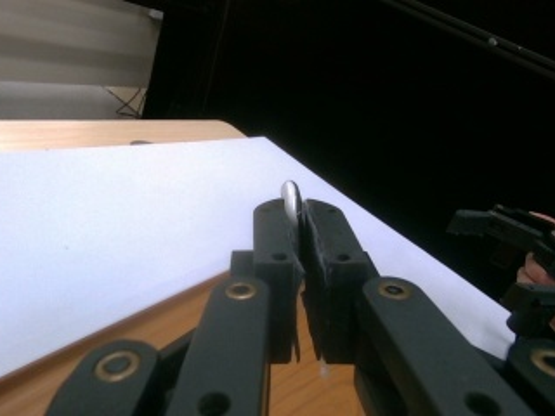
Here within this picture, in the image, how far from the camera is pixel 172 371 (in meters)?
0.062

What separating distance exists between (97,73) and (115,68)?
8.3cm

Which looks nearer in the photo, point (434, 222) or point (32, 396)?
point (32, 396)

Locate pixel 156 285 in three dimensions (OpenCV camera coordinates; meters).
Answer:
(-0.099, 0.063, 0.304)

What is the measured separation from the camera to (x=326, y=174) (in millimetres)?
1410

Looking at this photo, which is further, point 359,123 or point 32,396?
point 359,123

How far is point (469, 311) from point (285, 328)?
502 mm

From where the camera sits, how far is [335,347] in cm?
8.1

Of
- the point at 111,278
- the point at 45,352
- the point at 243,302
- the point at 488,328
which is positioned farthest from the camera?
the point at 488,328

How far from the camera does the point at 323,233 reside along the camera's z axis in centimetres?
9.0

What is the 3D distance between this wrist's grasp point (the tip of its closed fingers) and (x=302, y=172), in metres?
0.540

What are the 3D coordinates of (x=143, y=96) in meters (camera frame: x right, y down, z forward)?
(-0.734, -0.611, 2.007)

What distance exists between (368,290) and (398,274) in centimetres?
45.1

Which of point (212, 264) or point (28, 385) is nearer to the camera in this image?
point (28, 385)

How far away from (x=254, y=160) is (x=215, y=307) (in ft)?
1.775

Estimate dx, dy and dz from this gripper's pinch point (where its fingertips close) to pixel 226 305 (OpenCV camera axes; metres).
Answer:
(-0.013, 0.011, -0.047)

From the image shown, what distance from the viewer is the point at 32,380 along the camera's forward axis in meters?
0.200

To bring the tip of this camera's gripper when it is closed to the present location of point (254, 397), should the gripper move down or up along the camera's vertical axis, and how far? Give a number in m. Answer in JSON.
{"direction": "down", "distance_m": 0.017}

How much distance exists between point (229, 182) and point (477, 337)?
0.359m

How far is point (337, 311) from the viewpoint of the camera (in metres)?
0.079

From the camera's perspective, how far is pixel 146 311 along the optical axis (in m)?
0.262

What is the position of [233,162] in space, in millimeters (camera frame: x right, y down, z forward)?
(-67, -69, 561)

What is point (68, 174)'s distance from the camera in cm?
36.7

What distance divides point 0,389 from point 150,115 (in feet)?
4.655

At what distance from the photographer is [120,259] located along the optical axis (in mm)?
307

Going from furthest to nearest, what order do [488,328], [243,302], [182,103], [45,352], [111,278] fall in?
[182,103] → [488,328] → [111,278] → [45,352] → [243,302]

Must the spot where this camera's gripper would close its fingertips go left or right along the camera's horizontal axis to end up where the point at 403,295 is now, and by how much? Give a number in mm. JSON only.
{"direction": "right", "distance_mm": 18}
